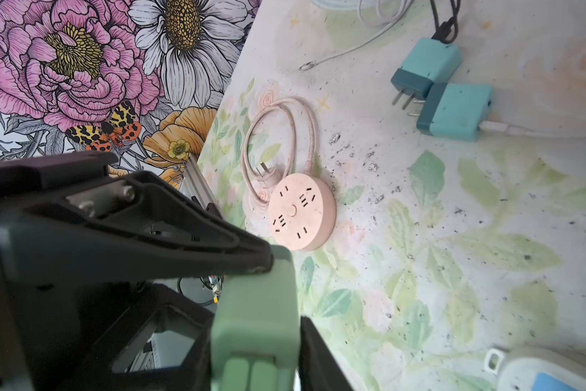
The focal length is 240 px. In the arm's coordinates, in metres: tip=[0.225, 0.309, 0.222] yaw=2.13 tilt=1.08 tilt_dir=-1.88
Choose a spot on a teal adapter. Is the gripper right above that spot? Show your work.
Teal adapter: at (456, 107)
Where the gripper would land: (428, 291)
Error right in the image: about 0.054 m
Error up in the image: about 0.146 m
Image right, in the arm's axes = (cos(yaw), sin(yaw)) = (cos(2.13), sin(2.13)) = (-0.531, 0.848)
Image up, in the arm's axes = (-sin(yaw), cos(yaw)) = (-0.848, -0.531)
Move = error right * image right + error up * image up = 0.054 * (-0.531, 0.848) + 0.146 * (-0.848, -0.531) = (-0.152, -0.032) m
Goal = tip + move = (0.225, 0.309) + (-0.152, -0.032) = (0.073, 0.277) m
Length of the move = sqrt((-0.152)^2 + (-0.032)^2) = 0.155 m
Lined up (within 0.02 m)? 0.155 >= 0.02, so no
